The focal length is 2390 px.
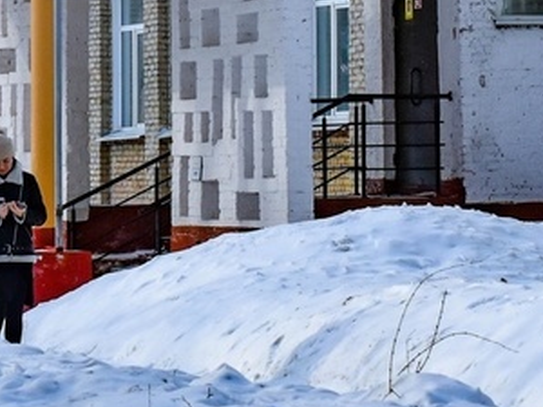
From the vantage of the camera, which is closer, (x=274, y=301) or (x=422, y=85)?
(x=274, y=301)

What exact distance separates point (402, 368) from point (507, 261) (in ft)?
16.8

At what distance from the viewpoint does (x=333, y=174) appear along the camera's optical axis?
25856mm

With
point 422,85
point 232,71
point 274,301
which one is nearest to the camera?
point 274,301

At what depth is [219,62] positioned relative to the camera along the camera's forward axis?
21285 millimetres

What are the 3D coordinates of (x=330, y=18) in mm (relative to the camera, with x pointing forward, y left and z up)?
(27696, -680, 2134)

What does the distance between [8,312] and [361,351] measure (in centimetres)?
234

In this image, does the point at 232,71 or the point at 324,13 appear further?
the point at 324,13

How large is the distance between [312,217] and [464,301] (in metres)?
5.19

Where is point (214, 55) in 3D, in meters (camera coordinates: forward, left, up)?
(21.32, 0.51, 1.32)

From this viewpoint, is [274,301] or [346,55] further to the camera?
[346,55]

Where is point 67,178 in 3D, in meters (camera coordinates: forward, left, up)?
(25.40, 2.16, 0.27)

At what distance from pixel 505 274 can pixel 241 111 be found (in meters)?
4.14

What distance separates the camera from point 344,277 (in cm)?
1756

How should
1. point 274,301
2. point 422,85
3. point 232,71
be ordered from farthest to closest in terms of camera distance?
point 422,85 > point 232,71 > point 274,301

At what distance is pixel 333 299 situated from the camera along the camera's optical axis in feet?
53.8

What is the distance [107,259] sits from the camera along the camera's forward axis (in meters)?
23.8

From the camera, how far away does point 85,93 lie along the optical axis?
2524cm

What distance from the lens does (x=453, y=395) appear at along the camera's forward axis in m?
9.50

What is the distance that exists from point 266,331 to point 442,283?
139 cm

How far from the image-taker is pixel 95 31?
32306mm

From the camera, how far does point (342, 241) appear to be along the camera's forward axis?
1874 cm

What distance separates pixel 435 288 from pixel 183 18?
6317 mm
